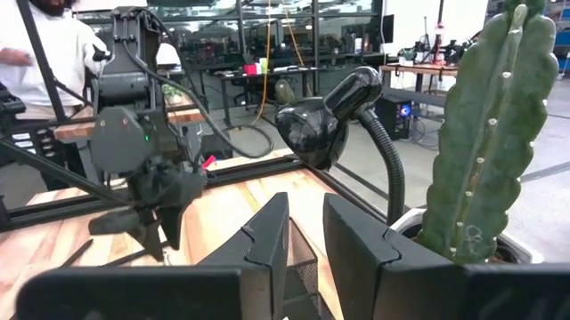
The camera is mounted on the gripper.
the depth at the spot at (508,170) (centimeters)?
22.8 cm.
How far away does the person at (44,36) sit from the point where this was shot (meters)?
1.451 m.
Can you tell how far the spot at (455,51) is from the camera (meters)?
3.321 m.
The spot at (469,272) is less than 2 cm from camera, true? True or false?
False.
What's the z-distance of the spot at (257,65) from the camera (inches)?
144.2 in.
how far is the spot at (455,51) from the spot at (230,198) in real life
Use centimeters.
363.1 cm.
